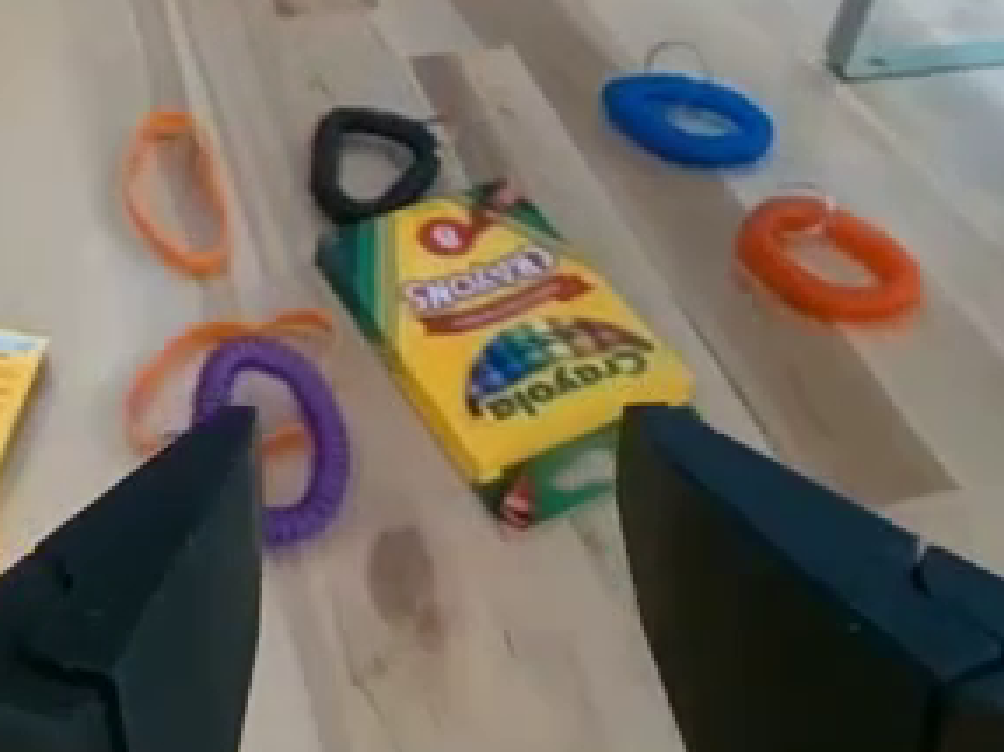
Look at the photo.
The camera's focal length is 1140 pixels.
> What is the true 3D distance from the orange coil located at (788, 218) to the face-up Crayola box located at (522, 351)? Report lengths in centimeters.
Somewhere around 11.4 centimeters.
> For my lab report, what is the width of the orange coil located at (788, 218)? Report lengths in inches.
The orange coil located at (788, 218): about 2.3 inches.
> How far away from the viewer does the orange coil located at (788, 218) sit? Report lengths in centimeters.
Somewhere near 37.2 centimeters.
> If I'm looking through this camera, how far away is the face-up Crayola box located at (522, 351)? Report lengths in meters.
0.321 meters.
